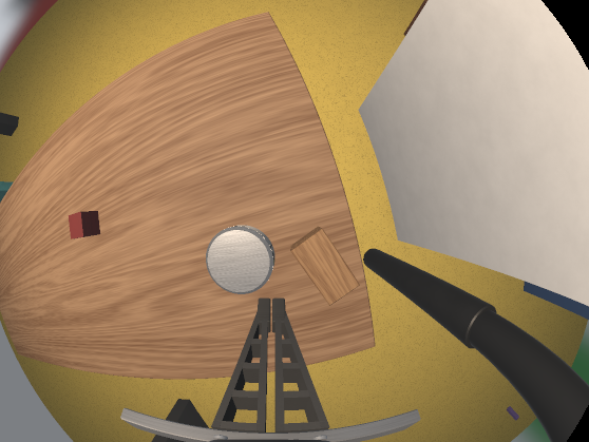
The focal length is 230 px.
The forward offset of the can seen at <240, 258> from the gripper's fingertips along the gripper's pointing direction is 120 millimeters.
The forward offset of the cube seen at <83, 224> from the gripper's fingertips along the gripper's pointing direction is 156 millimeters.
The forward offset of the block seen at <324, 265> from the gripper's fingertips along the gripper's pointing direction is 101 millimeters.
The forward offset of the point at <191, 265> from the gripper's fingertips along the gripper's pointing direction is 151 millimeters.
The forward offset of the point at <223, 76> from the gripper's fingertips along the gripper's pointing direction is 257 millimeters.
